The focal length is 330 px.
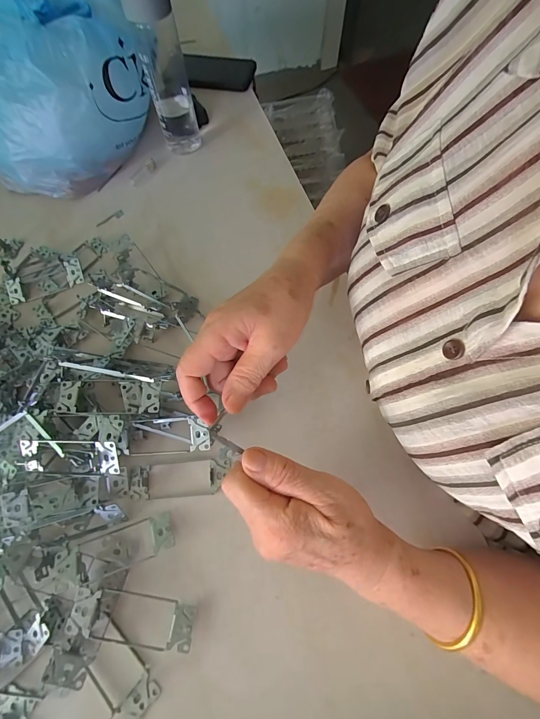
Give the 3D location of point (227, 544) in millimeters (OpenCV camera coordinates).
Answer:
(-42, 182, 324)

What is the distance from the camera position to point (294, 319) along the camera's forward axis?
0.829ft

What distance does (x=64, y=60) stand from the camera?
1.271ft

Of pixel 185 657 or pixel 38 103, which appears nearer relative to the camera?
pixel 185 657

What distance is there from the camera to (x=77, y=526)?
312 mm

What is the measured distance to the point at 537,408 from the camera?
178 mm

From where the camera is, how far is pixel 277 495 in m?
0.228

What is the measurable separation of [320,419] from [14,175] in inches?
21.61

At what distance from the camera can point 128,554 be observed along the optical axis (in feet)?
1.025

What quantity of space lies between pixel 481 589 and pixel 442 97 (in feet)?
1.141

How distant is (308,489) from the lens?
0.744ft

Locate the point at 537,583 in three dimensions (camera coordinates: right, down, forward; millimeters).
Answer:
(198, 167, 259)

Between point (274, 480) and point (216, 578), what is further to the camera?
point (216, 578)

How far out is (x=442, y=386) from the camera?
0.216m

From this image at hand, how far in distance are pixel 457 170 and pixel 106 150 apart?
49.0 centimetres

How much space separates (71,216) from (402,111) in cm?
44.4

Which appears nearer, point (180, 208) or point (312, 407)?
point (312, 407)

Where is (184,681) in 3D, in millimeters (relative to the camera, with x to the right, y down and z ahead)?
(-74, 276, 283)

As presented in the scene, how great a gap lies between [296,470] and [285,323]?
4.19 inches

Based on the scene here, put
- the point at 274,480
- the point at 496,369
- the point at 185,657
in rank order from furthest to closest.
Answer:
the point at 185,657 > the point at 274,480 > the point at 496,369

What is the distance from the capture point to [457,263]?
0.683ft

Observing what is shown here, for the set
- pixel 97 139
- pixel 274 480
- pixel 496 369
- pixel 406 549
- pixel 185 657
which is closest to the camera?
pixel 496 369

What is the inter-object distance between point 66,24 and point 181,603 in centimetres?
68.3
